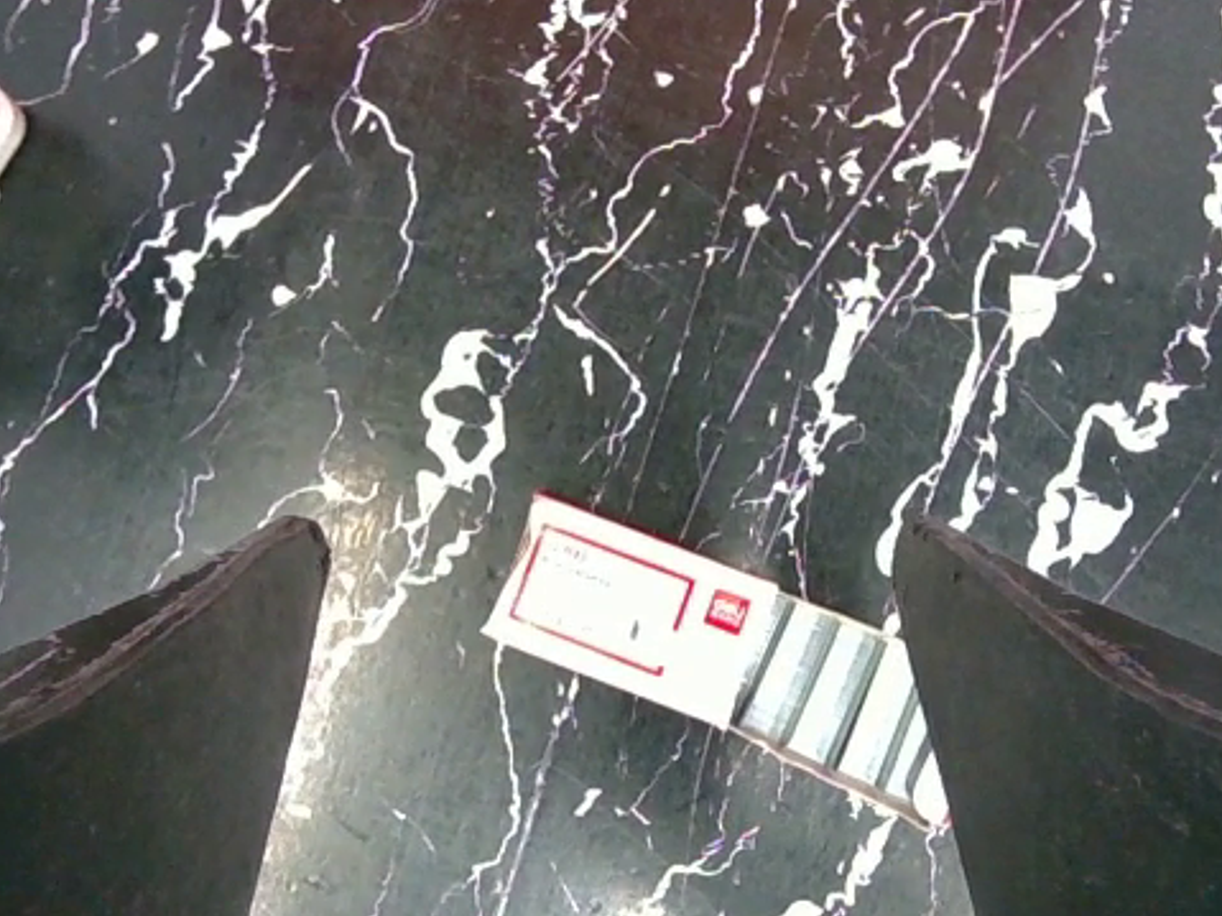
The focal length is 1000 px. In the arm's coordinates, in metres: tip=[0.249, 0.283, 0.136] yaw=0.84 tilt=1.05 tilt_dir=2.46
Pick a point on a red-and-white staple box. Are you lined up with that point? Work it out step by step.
Red-and-white staple box: pixel (618, 593)
Where the gripper would land, going straight down: (652, 574)
Gap right in the picture ≈ -0.009 m
Gap up in the picture ≈ -0.005 m
Picture right, in the arm's axes = (cos(yaw), sin(yaw)) = (cos(0.84), sin(0.84)) = (0.667, 0.745)
Picture up, in the arm's axes = (-sin(yaw), cos(yaw)) = (-0.745, 0.667)
Move = gap right * picture right + gap up * picture up = -0.009 * (0.667, 0.745) + (-0.005) * (-0.745, 0.667) = (-0.002, -0.010) m
Target = tip + move = (0.249, 0.283) + (-0.002, -0.010) = (0.247, 0.273) m
Length of the move = sqrt((-0.002)^2 + (-0.010)^2) = 0.010 m
Lined up (within 0.02 m)? 0.010 < 0.02, so yes
